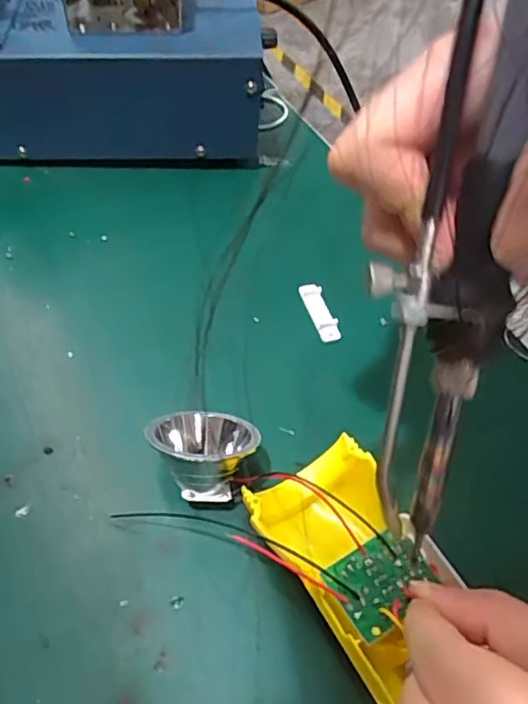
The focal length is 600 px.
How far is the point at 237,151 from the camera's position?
14.52 inches

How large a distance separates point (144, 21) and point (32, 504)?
0.270m

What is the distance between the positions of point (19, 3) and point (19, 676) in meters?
0.349

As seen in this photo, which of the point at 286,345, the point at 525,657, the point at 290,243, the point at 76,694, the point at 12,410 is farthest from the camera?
the point at 290,243

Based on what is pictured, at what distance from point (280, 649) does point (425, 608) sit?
0.189 ft

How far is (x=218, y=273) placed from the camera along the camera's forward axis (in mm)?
324

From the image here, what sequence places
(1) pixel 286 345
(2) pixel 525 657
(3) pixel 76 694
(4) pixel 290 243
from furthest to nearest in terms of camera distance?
(4) pixel 290 243, (1) pixel 286 345, (3) pixel 76 694, (2) pixel 525 657

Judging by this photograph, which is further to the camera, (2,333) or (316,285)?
(316,285)

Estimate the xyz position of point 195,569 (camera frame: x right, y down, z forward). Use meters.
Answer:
(-0.026, 0.082, 0.224)

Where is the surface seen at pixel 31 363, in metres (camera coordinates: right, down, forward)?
(-0.111, 0.005, 0.276)

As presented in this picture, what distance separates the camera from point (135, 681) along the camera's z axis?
0.663 ft

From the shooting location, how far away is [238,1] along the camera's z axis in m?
0.347

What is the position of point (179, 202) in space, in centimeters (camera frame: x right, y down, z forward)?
(-5.2, -9.1, 36.1)

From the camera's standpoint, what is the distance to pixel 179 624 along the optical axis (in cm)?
21.4

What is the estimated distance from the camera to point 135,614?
21.5 centimetres

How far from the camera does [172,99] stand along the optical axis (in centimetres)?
33.5

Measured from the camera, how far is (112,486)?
0.241 metres

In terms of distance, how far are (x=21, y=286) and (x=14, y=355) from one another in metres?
0.044

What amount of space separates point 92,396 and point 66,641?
10.4cm

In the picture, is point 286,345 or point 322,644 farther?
point 286,345

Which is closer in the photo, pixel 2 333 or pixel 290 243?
pixel 2 333

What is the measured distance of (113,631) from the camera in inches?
8.29

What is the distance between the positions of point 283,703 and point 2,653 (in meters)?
0.098
